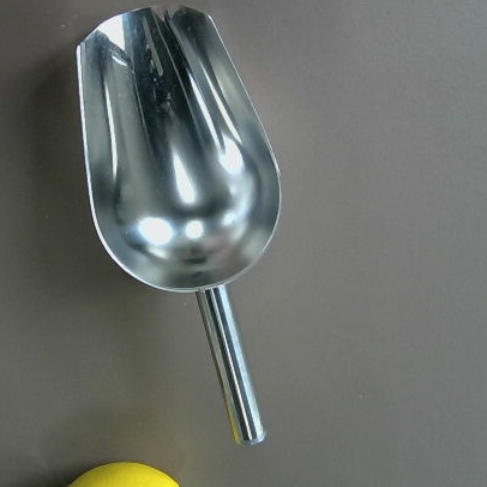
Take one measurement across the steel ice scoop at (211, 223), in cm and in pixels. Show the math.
Actual size ≈ 9.2 cm
Endpoints: (99, 237), (278, 216)
Size in the image = √((278 - 99)² + (237 - 216)²) = 180 px
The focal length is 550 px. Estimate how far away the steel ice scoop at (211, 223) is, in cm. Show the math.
Depth = focal length × actual size / size in the image = 550 × 9.2 / 180 = 28.1 cm
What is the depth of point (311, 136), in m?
0.318
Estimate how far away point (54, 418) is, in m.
0.361
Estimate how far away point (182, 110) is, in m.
0.289
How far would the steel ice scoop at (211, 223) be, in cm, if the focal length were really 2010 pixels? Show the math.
Depth = focal length × actual size / size in the image = 2010 × 9.2 / 180 = 102.7 cm
